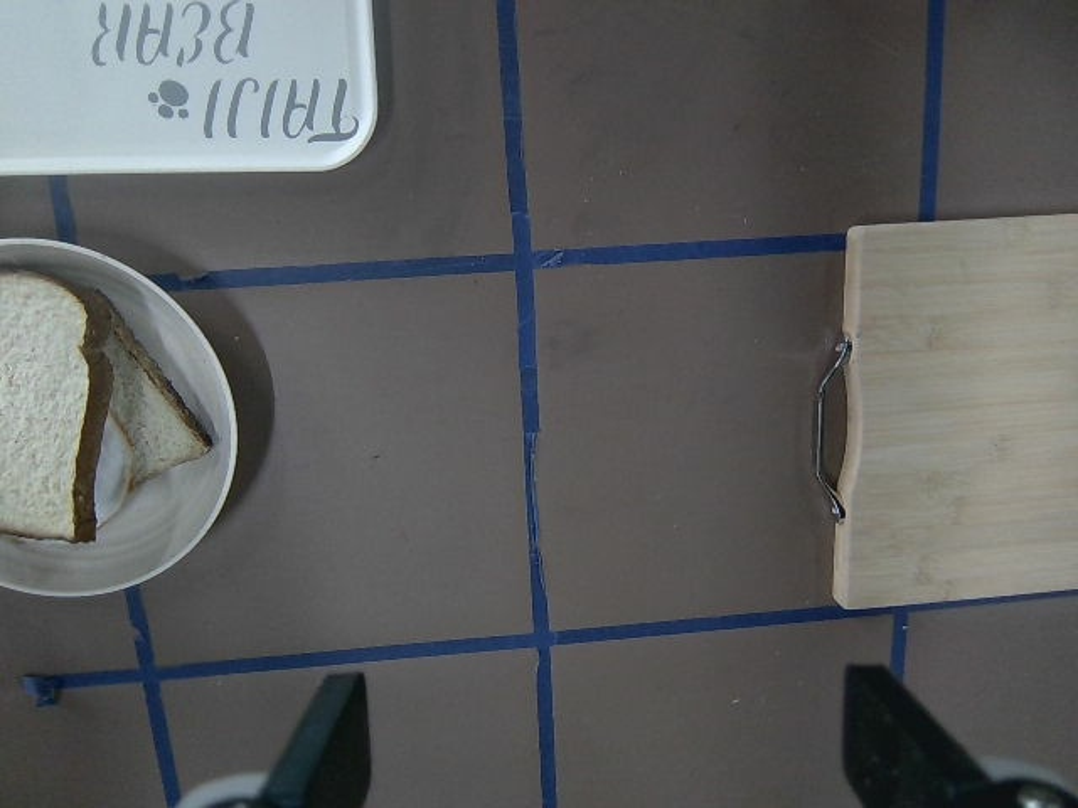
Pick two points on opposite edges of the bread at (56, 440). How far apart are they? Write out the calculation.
Physical size ~ 13.0 cm
Endpoints: (56, 281), (56, 537)
Size in pixels = 537 - 281 = 256 px
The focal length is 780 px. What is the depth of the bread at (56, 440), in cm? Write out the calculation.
Distance = focal length * physical size / size in pixels = 780 * 13.0 / 256 = 39.6 cm
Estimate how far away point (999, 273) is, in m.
0.449
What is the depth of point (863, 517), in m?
0.478
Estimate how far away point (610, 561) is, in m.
0.487
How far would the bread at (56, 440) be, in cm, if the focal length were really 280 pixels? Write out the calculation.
Distance = focal length * physical size / size in pixels = 280 * 13.0 / 256 = 14.2 cm
